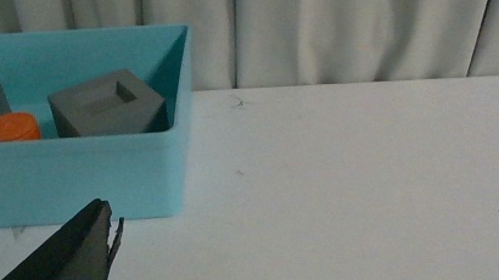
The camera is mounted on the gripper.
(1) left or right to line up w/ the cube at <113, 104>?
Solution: The answer is left.
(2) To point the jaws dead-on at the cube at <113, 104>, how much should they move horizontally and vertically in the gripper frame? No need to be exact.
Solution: Move 15 cm to the left and 19 cm down.
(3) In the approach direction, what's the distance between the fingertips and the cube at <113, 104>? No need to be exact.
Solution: Approx. 36 cm.
